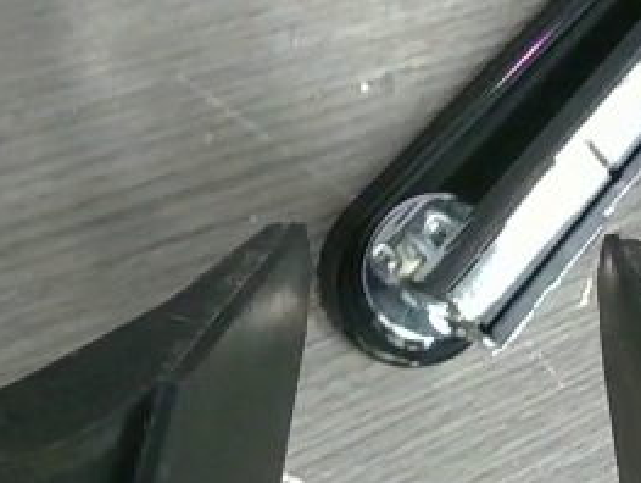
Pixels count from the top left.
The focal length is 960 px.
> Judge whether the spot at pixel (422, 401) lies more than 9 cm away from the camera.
yes
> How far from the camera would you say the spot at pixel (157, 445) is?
7.4 cm
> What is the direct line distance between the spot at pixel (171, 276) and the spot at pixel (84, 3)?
5.1 cm
